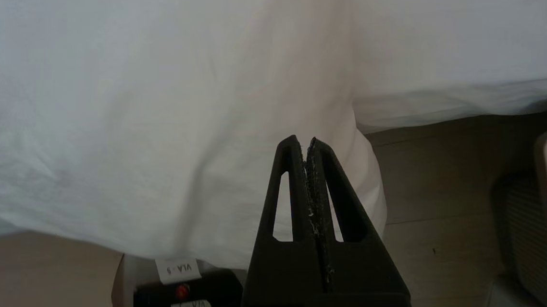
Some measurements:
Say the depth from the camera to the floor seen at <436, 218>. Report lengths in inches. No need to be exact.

The camera sees the floor seen at <436, 218> at a depth of 28in.

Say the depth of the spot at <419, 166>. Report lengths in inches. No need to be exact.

The camera sees the spot at <419, 166> at a depth of 29in.

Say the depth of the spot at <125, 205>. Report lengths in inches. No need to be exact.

The camera sees the spot at <125, 205> at a depth of 12in.

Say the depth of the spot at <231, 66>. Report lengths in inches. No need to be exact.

The camera sees the spot at <231, 66> at a depth of 8in.

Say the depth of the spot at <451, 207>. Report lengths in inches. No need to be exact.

The camera sees the spot at <451, 207> at a depth of 28in.

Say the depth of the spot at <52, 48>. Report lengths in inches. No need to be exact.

The camera sees the spot at <52, 48> at a depth of 9in.

